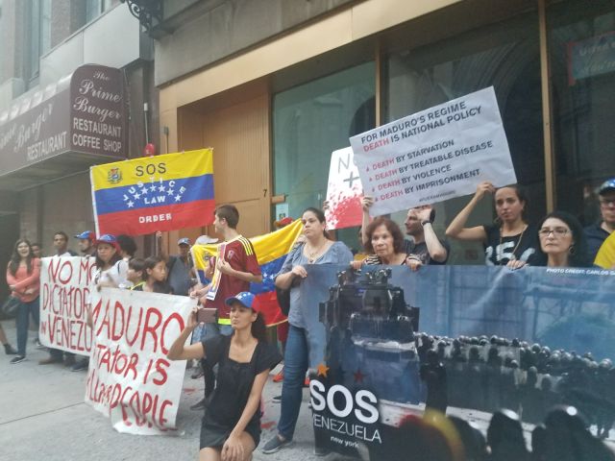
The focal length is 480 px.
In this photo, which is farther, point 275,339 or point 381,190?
point 275,339

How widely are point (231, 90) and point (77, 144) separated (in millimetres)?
2941

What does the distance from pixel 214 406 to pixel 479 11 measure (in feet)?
15.0

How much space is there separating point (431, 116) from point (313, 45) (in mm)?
3419

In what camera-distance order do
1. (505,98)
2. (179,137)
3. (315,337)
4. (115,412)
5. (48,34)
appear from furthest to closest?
(48,34) > (179,137) > (505,98) > (115,412) > (315,337)

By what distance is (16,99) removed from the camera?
12.6 m

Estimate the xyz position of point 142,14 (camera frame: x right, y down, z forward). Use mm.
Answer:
(-2819, -3690, 8211)

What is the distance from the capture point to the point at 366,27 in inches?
222

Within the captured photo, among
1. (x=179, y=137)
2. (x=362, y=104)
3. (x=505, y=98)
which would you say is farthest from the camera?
(x=179, y=137)

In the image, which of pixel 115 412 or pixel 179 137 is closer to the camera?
pixel 115 412

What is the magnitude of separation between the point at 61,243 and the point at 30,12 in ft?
30.6

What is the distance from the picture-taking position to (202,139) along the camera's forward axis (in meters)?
8.48

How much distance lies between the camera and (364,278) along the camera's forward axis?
3164 mm

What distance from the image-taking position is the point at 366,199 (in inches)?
145

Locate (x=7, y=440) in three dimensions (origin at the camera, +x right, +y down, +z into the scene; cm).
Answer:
(-258, 180, 412)

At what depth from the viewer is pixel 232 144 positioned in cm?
800

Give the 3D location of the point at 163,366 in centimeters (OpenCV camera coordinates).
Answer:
(-120, 114, 402)

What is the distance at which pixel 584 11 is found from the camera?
4.47 m

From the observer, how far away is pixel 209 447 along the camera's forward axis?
2.77 metres

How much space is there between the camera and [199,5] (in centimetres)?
774

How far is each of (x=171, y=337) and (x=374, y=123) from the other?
145 inches

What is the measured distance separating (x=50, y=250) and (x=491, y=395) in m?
11.7

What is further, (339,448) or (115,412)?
(115,412)
